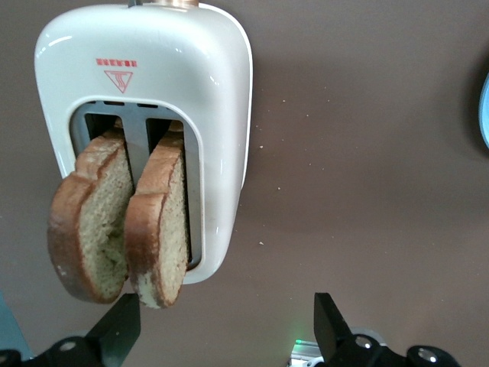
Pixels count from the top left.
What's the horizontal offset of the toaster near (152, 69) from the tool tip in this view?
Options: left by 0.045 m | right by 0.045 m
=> left by 0.045 m
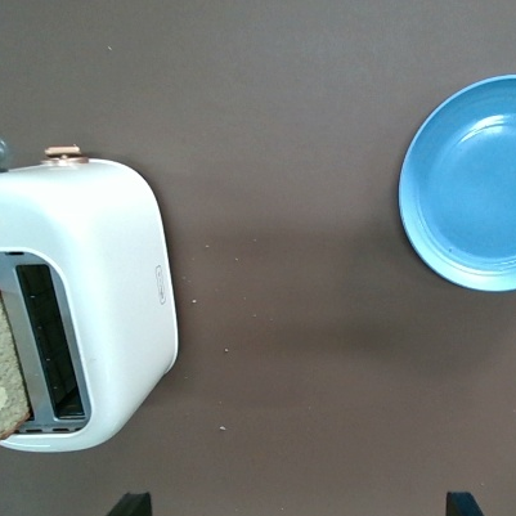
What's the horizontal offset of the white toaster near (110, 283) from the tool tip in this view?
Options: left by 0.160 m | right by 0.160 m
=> left by 0.160 m
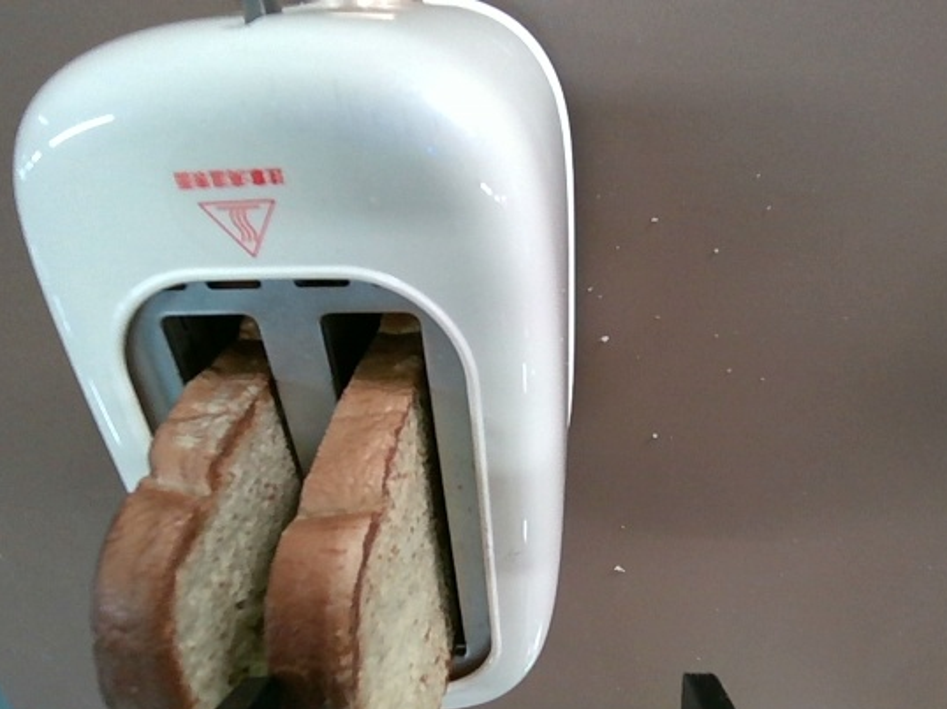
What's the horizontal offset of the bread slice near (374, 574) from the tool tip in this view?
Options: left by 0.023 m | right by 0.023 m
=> left by 0.023 m
